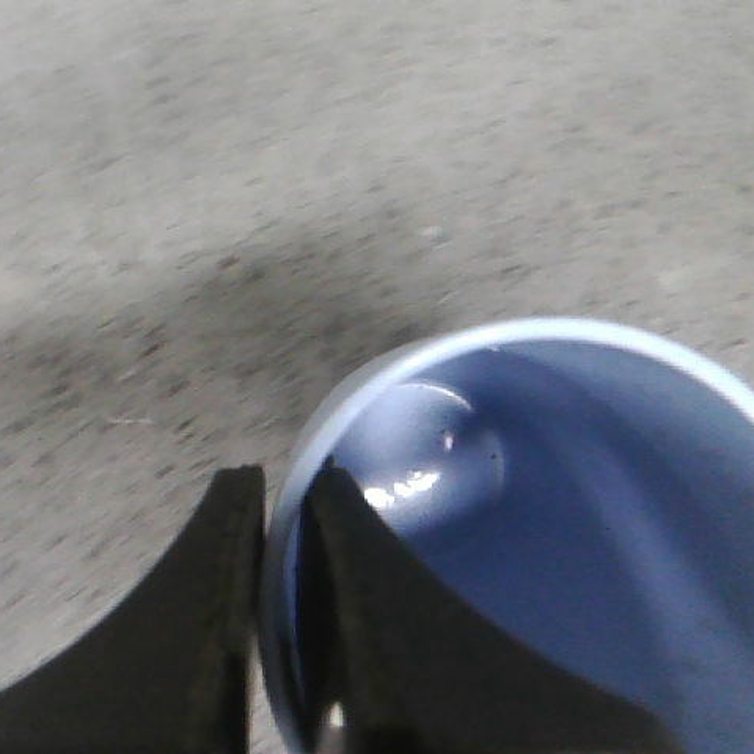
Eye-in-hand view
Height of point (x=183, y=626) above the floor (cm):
14.1
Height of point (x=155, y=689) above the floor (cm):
15.2
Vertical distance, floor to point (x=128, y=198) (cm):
0.0
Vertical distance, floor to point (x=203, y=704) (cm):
15.5
